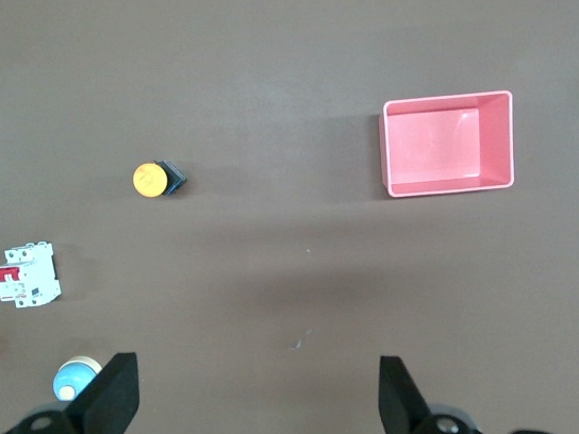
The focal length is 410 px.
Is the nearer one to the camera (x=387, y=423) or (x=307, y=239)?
(x=387, y=423)

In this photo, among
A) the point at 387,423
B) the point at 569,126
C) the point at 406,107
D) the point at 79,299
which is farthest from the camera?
the point at 79,299

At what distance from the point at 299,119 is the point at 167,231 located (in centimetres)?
23.1

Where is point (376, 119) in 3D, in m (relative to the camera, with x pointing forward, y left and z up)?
(0.532, -0.112, 0.126)

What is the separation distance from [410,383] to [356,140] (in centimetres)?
43.6

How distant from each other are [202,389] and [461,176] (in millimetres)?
466

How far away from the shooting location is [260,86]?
1.733 feet

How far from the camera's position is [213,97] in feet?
1.744

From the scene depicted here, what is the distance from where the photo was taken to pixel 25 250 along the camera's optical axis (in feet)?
1.710

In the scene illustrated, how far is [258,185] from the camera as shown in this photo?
21.52 inches

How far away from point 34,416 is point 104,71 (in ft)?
1.701

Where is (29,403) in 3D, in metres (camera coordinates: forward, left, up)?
(0.601, 0.383, -0.275)

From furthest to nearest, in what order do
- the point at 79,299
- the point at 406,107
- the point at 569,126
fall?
the point at 79,299 > the point at 569,126 > the point at 406,107

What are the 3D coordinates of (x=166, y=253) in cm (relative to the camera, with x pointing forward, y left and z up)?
(56.2, 16.8, -5.0)

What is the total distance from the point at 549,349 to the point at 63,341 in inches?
27.02

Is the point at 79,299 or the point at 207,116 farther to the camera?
the point at 79,299

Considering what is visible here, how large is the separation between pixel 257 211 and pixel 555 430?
1.735 feet

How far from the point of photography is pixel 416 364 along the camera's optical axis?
577mm

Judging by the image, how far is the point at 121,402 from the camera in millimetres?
134

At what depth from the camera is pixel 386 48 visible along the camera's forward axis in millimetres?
518

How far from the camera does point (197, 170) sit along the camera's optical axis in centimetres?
54.5

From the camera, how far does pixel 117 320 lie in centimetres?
57.8

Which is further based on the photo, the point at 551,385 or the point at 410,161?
the point at 551,385
